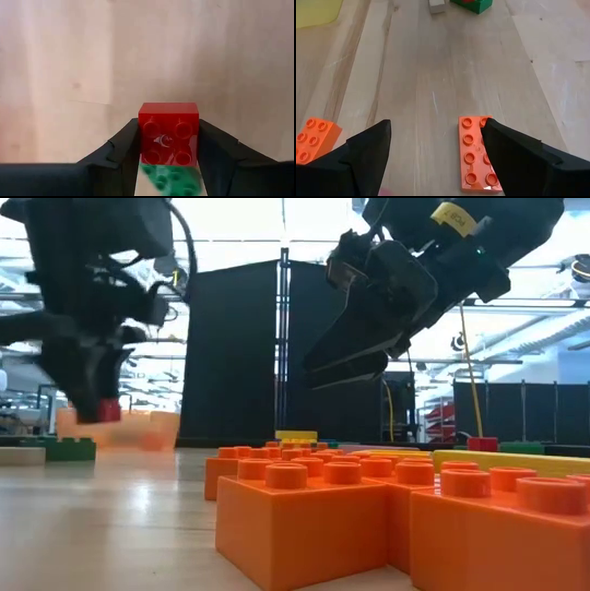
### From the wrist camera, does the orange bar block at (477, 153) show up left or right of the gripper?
That's right.

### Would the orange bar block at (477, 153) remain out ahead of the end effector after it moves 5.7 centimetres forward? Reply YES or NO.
NO

